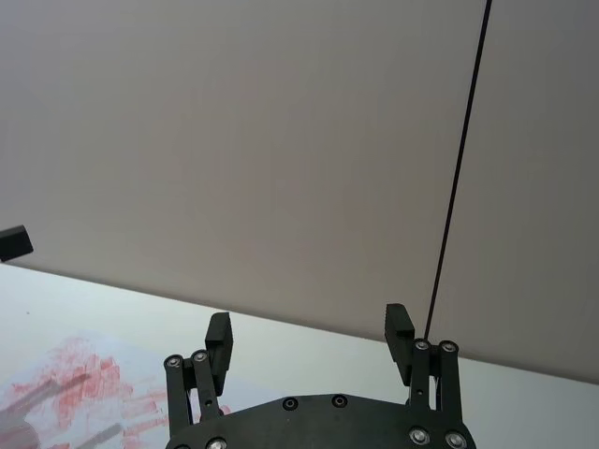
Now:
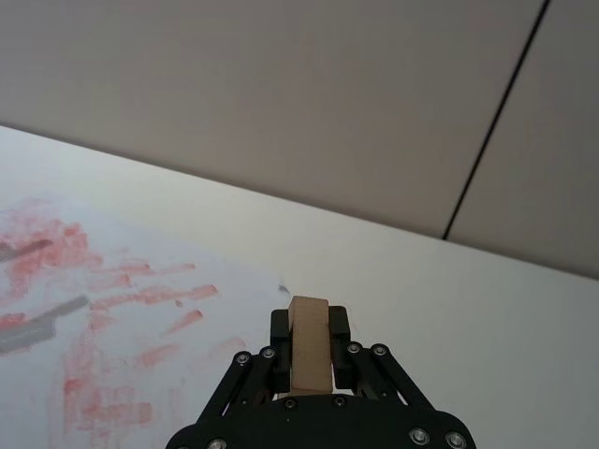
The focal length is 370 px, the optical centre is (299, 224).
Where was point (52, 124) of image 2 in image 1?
[89, 269]
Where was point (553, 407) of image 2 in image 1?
out of view
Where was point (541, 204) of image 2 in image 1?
[492, 314]
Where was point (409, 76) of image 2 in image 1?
[370, 225]
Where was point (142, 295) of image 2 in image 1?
[167, 419]
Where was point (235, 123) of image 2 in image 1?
[240, 263]
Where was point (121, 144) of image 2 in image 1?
[146, 283]
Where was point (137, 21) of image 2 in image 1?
[165, 194]
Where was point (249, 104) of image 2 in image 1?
[251, 248]
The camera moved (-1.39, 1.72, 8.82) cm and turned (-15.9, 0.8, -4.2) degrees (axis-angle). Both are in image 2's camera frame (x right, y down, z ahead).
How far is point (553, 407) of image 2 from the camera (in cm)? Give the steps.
In image 1: out of view, so can't triangulate
Estimated depth ≈ 25.3 cm
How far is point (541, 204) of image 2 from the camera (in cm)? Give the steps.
In image 1: (492, 314)
Lens distortion: small
Without the rotation = (492, 314) rotated by (15.9, -0.8, 4.2) degrees = (476, 223)
Parallax in x = 476 − 541 = -65 px
Pixels from centre = 476 − 299 = 177 px
Depth = (focal length × move right − pixels from centre × move ahead) ÷ parallax = (370 × (-1.39) − 177 × 8.82) ÷ (-65) = (-514.3 − 1561.14) ÷ (-65) = -2075.44 ÷ (-65) = 31.9 cm
